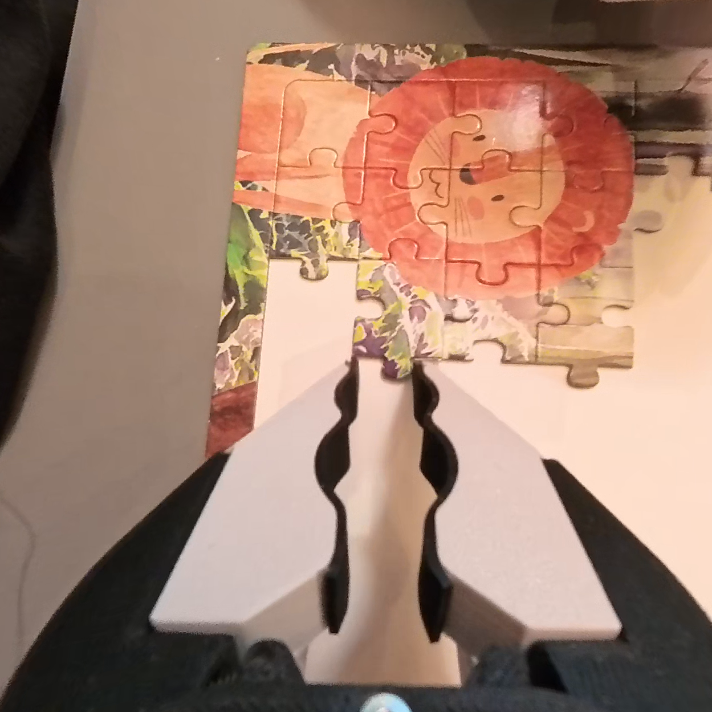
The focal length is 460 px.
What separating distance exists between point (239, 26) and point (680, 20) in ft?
0.53

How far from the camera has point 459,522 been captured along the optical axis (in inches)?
2.96

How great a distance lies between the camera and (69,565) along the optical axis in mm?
157

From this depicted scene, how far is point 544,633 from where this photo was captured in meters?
0.06

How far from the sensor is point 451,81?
17.7 centimetres

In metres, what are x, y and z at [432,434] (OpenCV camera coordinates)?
(0.018, 0.018, 0.101)

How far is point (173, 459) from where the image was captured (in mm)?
161

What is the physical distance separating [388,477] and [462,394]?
50 mm

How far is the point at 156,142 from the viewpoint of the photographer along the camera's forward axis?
18.9 centimetres

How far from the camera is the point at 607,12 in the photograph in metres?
0.17

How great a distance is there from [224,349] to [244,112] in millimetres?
90

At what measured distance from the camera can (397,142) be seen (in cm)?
17.5

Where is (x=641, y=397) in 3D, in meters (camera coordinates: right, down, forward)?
(0.094, 0.014, 0.142)

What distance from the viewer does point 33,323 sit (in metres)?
0.18

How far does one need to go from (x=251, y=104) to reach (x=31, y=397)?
134 millimetres

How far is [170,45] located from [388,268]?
12.5 cm

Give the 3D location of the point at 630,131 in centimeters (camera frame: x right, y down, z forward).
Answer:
(9.6, -7.7, 16.3)
